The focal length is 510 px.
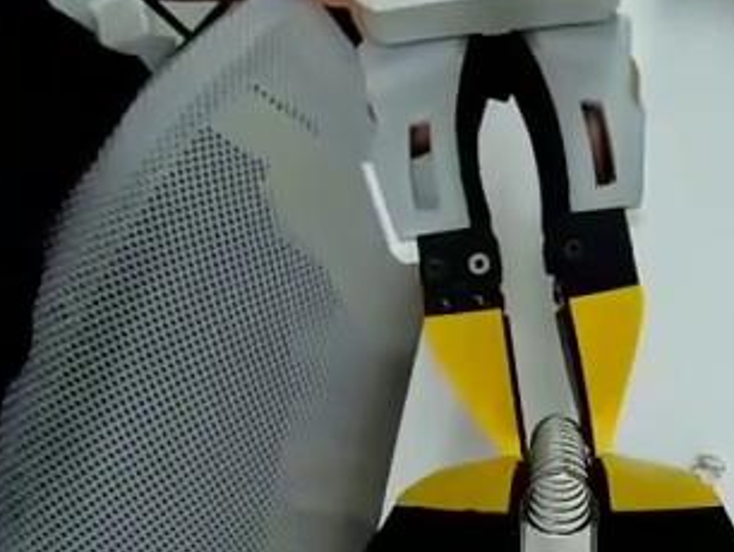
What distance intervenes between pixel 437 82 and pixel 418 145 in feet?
0.063

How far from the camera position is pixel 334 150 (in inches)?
11.36

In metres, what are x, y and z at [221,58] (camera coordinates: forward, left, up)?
(0.218, 0.074, 0.096)

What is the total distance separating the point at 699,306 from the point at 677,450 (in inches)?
3.29

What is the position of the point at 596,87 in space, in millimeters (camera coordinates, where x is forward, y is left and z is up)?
(128, -63, 54)

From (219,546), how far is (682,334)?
0.883 feet

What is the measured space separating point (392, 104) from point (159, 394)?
161mm

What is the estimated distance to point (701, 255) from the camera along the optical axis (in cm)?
24.8

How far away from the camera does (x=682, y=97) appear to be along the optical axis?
306 millimetres

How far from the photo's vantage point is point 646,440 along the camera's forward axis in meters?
0.215

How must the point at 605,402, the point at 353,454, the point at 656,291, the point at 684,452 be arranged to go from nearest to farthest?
the point at 605,402 → the point at 684,452 → the point at 656,291 → the point at 353,454

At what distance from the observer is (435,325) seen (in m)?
0.137

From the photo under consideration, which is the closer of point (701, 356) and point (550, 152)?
point (550, 152)

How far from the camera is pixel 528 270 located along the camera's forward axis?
28.3 cm

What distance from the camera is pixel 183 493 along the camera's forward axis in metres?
0.219

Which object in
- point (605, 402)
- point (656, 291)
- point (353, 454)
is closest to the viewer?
point (605, 402)

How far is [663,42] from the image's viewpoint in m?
0.339

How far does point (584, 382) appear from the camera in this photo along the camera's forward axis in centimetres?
12.5

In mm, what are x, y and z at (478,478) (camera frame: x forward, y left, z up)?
(100, -21, -43)

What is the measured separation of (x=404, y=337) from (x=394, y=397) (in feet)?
0.129

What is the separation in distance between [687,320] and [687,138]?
5.52 inches

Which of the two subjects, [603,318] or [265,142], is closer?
[603,318]
